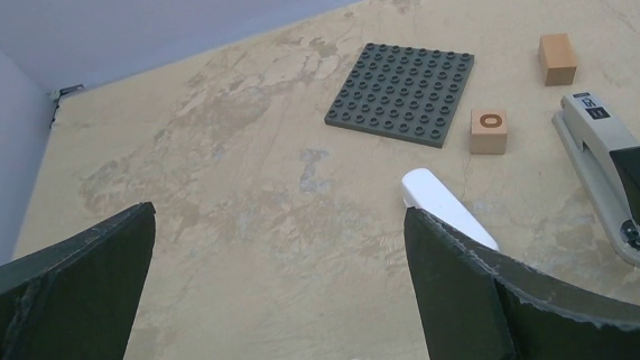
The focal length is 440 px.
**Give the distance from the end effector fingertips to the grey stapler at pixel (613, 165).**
About 29.2 cm.

